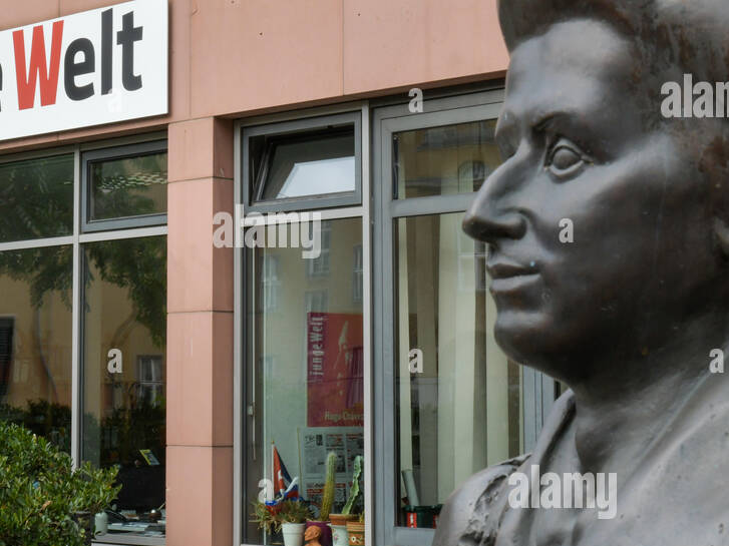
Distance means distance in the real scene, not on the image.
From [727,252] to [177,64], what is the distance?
7840mm

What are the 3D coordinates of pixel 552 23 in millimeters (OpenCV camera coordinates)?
(310, -415, 2508)

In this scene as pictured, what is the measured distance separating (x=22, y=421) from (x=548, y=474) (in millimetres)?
9255

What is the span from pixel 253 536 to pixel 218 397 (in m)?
0.95

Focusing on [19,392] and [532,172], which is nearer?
[532,172]

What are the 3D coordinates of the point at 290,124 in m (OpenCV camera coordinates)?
(-0.48, -0.96, 9.62)

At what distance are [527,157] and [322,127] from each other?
710 centimetres

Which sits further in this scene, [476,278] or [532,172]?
[476,278]

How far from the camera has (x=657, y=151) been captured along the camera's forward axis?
238 centimetres

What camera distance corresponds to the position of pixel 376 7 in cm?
891

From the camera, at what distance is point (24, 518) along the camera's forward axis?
8394mm

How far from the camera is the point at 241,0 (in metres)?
9.55

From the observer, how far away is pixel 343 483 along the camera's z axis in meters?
9.55

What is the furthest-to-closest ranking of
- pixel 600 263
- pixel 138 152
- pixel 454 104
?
pixel 138 152, pixel 454 104, pixel 600 263

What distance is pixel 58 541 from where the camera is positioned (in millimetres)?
8561

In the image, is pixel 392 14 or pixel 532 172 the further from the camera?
pixel 392 14

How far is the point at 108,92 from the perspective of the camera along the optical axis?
1022 centimetres

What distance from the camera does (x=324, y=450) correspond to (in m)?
9.63

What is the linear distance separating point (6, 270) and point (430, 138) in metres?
4.09

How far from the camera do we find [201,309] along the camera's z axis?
9.75m

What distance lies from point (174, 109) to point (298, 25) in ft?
3.81

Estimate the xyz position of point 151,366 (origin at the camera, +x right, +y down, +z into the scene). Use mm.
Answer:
(-1489, 654, 10399)

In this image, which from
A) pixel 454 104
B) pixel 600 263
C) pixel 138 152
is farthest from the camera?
pixel 138 152
